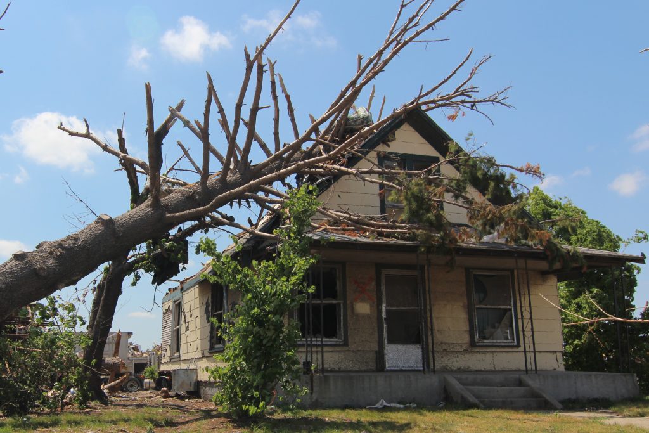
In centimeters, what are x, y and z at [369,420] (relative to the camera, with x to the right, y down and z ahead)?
(63, 284, 841)

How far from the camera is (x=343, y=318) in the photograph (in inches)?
462

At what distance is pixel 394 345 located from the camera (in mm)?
12086

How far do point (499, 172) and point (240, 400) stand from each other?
671 centimetres

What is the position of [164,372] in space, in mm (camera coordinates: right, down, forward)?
(-4816, 4692, 18172)

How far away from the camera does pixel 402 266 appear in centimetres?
1248

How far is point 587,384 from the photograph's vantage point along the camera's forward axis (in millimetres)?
11625

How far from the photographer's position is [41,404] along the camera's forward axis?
362 inches

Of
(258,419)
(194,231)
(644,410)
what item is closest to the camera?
(258,419)

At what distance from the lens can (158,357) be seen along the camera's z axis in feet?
68.2

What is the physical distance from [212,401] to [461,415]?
551 centimetres

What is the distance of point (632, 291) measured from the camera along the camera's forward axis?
56.7 feet

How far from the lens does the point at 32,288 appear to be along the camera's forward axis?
771 cm

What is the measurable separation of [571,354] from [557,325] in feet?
13.5

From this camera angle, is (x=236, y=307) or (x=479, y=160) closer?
(x=236, y=307)

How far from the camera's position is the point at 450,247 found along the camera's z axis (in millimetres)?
10828

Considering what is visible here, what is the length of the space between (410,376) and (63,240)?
242 inches

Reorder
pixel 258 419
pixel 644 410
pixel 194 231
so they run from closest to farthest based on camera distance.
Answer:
pixel 258 419, pixel 644 410, pixel 194 231

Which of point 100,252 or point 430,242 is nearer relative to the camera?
point 100,252

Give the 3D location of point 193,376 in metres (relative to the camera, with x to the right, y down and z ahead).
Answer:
(-3.01, 3.69, 13.91)

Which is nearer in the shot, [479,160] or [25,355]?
[25,355]

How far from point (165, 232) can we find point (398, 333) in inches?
214

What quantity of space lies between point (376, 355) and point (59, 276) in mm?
6264
